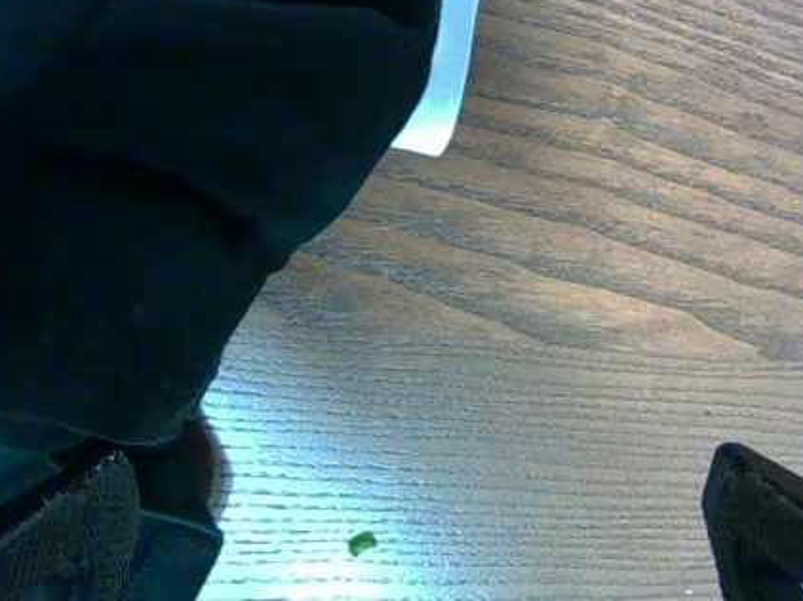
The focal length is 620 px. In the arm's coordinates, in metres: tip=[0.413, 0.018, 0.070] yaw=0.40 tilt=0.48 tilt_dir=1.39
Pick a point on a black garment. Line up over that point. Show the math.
Black garment: pixel (109, 90)
Going straight down, the gripper lands at: (325, 362)
Error right in the picture: about -0.047 m
Error up in the picture: about 0.064 m
Picture right, in the arm's axes = (cos(yaw), sin(yaw)) = (cos(0.40), sin(0.40)) = (0.921, 0.389)
Picture up, in the arm's axes = (-sin(yaw), cos(yaw)) = (-0.389, 0.921)
Move = error right * picture right + error up * picture up = -0.047 * (0.921, 0.389) + 0.064 * (-0.389, 0.921) = (-0.068, 0.041) m
Target = tip + move = (0.413, 0.018) + (-0.068, 0.041) = (0.345, 0.059) m
Distance to move = sqrt((-0.068)^2 + 0.041^2) = 0.079 m
Lined up before moving (within 0.02 m)? 0.079 >= 0.02, so no
